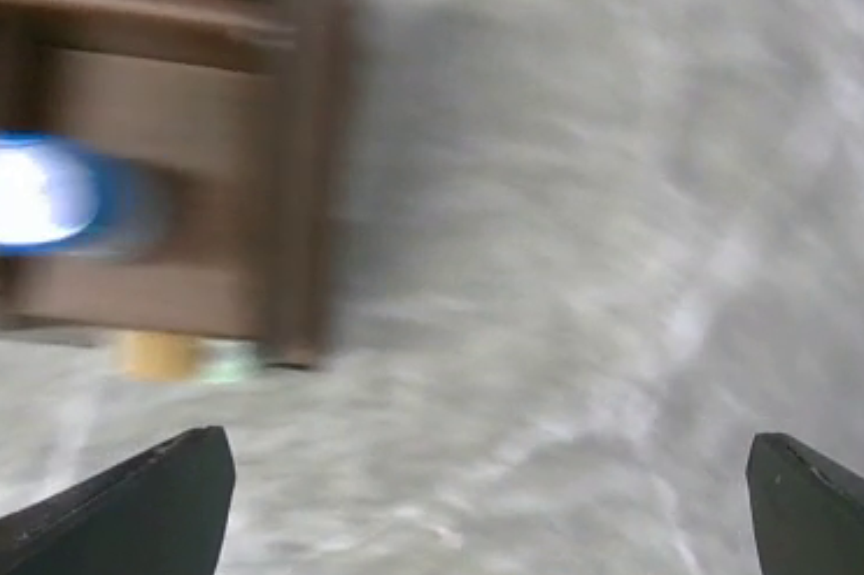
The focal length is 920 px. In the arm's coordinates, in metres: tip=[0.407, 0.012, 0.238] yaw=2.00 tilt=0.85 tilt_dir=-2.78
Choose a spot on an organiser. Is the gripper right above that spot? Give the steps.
Organiser: at (306, 136)
Going straight down, the gripper lands at: (467, 370)
Error right in the picture ~ -0.045 m
Error up in the picture ~ 0.071 m
Picture right, in the arm's axes = (cos(yaw), sin(yaw)) = (cos(2.00), sin(2.00)) = (-0.416, 0.909)
Picture up, in the arm's axes = (-sin(yaw), cos(yaw)) = (-0.909, -0.416)
Move = error right * picture right + error up * picture up = -0.045 * (-0.416, 0.909) + 0.071 * (-0.909, -0.416) = (-0.046, -0.070) m
Target = tip + move = (0.407, 0.012) + (-0.046, -0.070) = (0.361, -0.058) m
Length of the move = sqrt((-0.046)**2 + (-0.070)**2) = 0.084 m
Lined up (within 0.02 m)? 0.084 >= 0.02, so no
